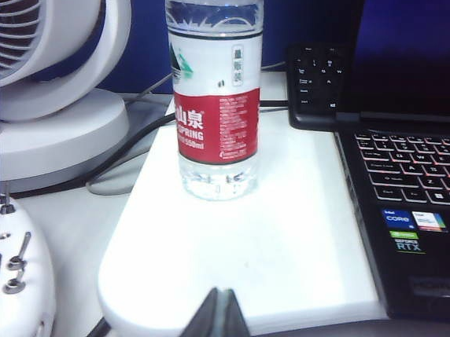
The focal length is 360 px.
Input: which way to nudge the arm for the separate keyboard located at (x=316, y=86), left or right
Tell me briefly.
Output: Right for the separate keyboard located at (x=316, y=86).
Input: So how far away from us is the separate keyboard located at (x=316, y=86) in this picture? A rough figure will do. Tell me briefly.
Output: Somewhere near 429 mm.
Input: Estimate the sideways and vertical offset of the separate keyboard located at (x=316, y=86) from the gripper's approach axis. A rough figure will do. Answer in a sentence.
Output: It's 78 mm to the right and 62 mm down in the gripper's frame.
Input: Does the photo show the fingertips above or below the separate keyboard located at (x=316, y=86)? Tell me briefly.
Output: In the photo, the fingertips are below the separate keyboard located at (x=316, y=86).
